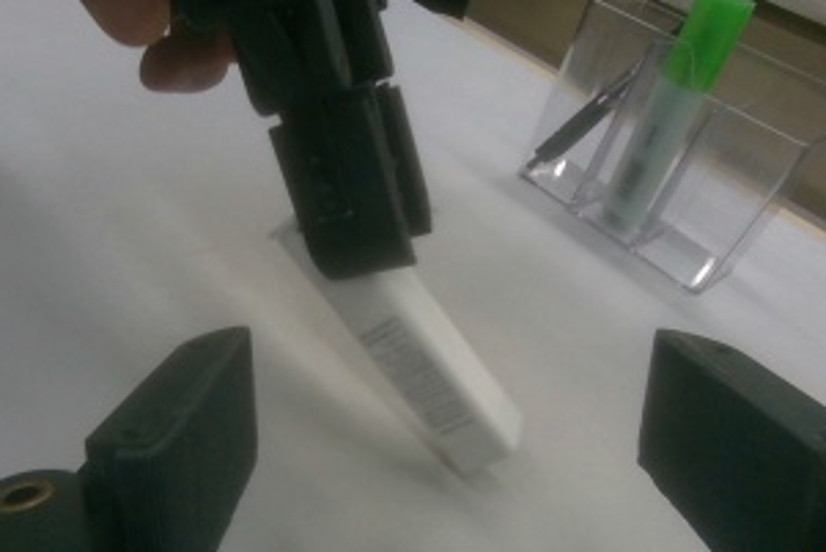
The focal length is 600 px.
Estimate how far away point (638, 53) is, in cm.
28.7
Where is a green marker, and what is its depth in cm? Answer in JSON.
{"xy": [643, 157], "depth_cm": 30.2}
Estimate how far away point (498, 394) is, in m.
0.180
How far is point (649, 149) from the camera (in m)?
0.299
